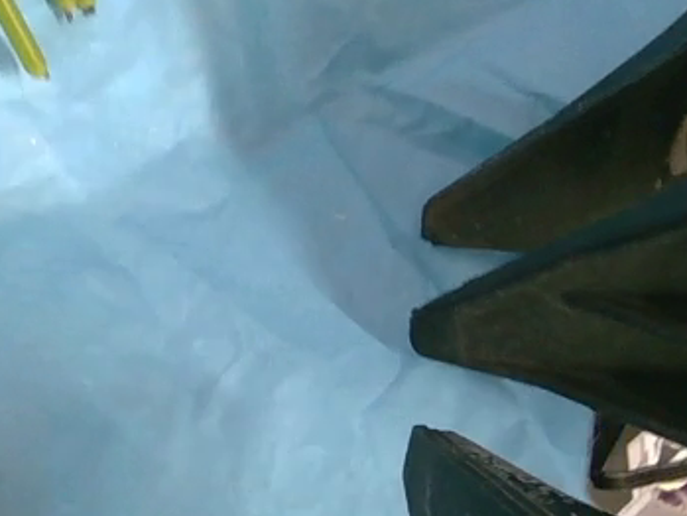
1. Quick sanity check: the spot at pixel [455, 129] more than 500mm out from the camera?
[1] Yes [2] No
2
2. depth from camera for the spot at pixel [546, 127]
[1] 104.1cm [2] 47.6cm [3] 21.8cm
3
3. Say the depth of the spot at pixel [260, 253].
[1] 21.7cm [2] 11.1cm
1
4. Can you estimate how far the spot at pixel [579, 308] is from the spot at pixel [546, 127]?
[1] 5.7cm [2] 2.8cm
1
